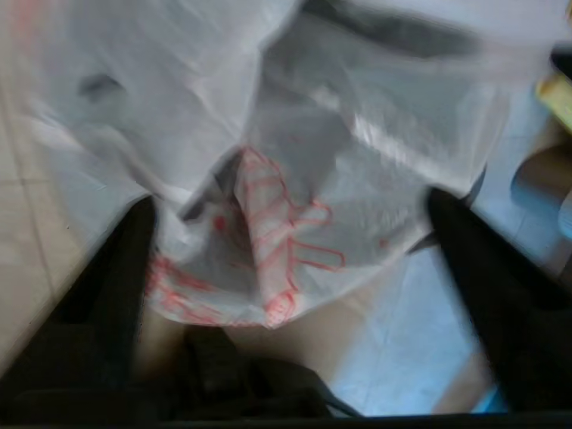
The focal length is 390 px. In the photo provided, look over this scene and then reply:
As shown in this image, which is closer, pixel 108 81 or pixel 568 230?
pixel 108 81

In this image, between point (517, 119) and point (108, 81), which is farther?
point (517, 119)

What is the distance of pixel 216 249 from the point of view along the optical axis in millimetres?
271

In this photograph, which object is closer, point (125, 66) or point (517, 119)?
point (125, 66)

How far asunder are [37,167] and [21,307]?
19.7 cm

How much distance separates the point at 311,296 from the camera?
0.27 meters

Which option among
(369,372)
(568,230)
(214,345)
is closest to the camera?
(214,345)

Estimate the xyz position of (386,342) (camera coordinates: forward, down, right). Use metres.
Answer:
(0.886, 0.290, 0.226)

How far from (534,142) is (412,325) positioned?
0.45 m

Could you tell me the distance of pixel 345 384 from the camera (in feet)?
2.95

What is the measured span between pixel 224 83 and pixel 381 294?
26.91 inches

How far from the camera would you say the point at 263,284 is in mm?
260

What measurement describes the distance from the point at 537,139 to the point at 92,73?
778 millimetres

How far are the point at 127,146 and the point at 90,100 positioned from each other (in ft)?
0.09

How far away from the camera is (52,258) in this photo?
465 mm

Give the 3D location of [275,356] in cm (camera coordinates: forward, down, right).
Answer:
(74.5, 27.6, -2.2)

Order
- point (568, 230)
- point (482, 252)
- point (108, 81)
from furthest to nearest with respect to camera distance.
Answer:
point (568, 230), point (108, 81), point (482, 252)

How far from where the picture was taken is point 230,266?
0.27 m

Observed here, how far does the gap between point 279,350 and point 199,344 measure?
21.7 cm

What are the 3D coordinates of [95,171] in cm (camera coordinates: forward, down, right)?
(17.6, -2.0, -9.0)

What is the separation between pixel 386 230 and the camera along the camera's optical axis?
27.0 cm

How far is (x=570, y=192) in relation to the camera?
66.7 centimetres

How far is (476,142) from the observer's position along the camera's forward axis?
238 mm
